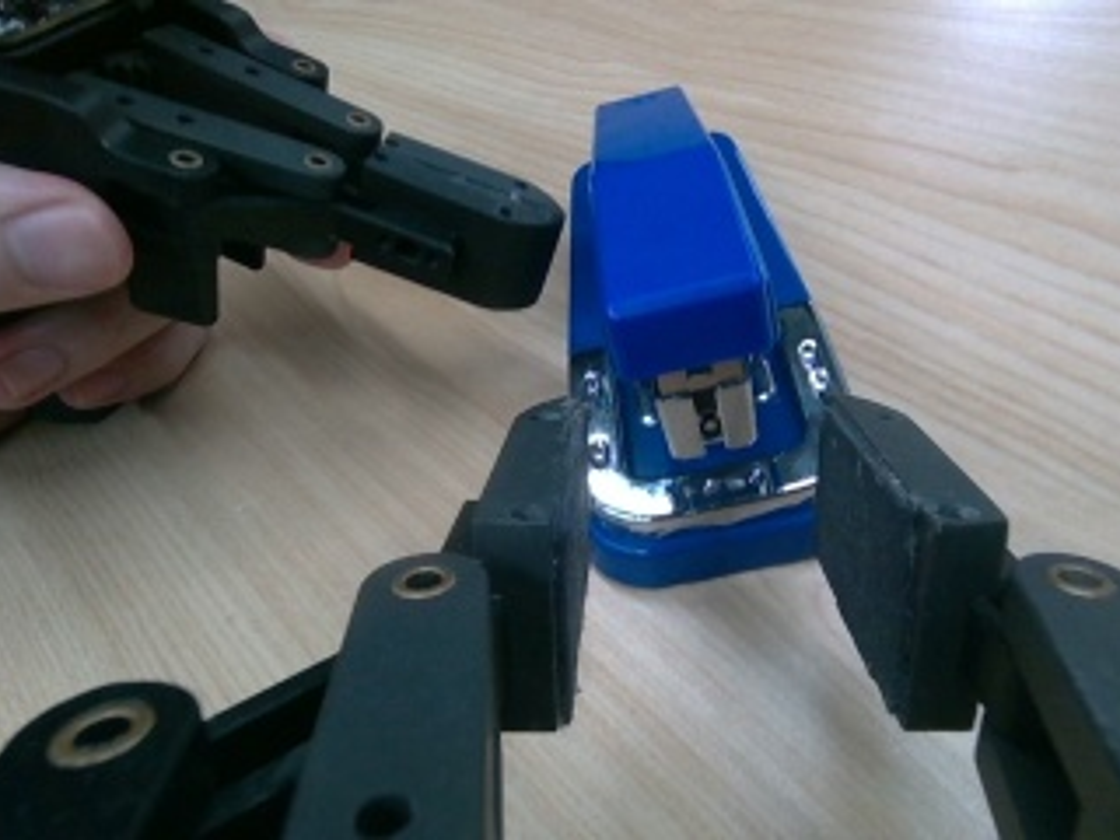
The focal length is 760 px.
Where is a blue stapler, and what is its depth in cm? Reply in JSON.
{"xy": [705, 376], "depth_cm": 11.2}
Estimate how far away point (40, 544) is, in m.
0.18
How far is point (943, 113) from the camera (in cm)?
22.2
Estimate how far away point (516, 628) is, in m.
0.07
